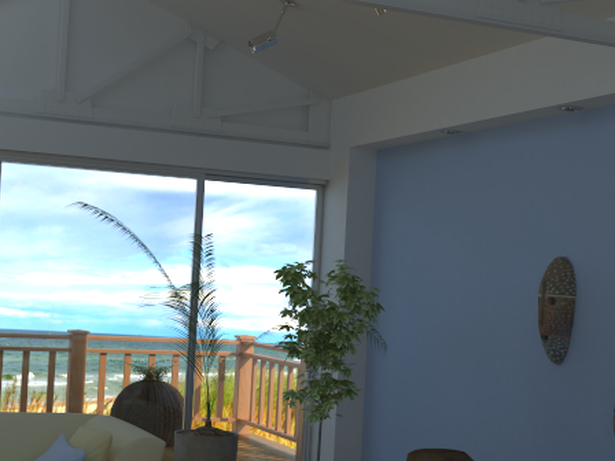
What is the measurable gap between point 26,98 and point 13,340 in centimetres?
150

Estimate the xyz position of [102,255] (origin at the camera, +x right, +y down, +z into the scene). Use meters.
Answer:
(-1.30, 0.16, 7.82)

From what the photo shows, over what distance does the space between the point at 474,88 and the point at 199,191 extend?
7.34 ft

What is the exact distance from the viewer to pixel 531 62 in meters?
6.07

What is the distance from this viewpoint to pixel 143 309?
7910mm

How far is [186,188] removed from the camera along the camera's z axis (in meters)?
8.03

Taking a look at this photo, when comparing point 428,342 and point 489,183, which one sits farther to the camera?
point 428,342

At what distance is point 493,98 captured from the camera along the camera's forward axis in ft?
21.0

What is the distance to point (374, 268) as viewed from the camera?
26.5ft

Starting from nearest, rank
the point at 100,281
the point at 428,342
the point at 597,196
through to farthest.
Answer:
the point at 597,196 → the point at 428,342 → the point at 100,281

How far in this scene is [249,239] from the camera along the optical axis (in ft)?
27.1

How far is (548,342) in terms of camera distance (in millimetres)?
5965

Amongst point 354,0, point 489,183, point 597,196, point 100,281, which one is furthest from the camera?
point 100,281

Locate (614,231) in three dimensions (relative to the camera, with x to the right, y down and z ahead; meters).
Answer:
(1.45, 0.00, 5.66)

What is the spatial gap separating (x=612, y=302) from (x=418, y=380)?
2001 mm

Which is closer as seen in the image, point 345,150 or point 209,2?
point 209,2

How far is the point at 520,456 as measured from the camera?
20.6ft

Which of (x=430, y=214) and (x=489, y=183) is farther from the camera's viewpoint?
(x=430, y=214)

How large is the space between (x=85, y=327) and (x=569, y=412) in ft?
10.8

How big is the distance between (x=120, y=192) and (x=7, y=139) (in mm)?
771

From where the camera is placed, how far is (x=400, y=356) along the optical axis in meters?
7.63

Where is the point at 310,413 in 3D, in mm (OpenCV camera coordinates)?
(18, 908, 6018)

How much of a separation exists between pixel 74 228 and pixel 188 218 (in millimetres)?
741
